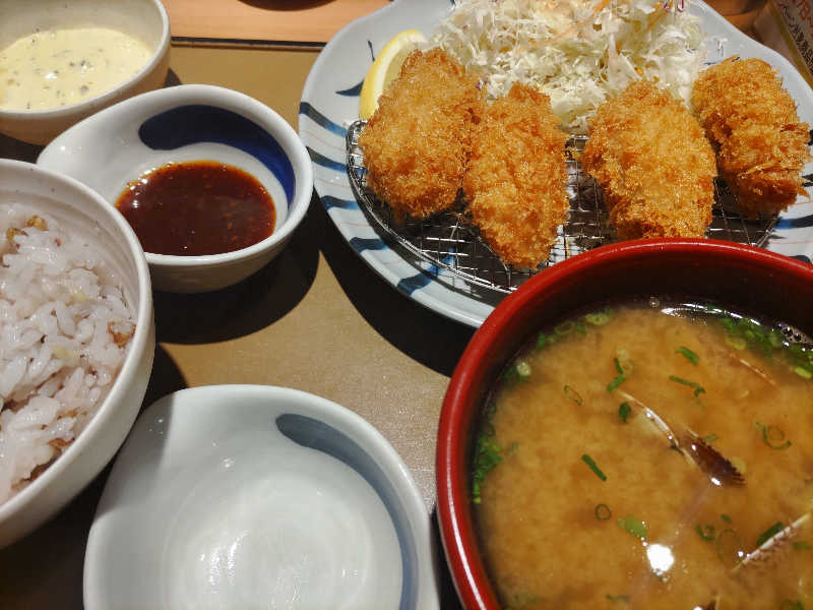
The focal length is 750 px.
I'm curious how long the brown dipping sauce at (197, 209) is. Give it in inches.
2.6 in, roughly.
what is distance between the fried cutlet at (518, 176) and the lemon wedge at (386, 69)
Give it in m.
They're about 0.092 m apart.
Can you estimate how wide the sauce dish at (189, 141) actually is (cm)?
Somewhere near 8.6 cm.
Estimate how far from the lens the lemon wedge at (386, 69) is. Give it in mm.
Around 354 mm.
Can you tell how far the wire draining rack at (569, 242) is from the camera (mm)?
Looks like 330 mm.
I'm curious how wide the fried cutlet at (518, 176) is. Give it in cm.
4.2 cm
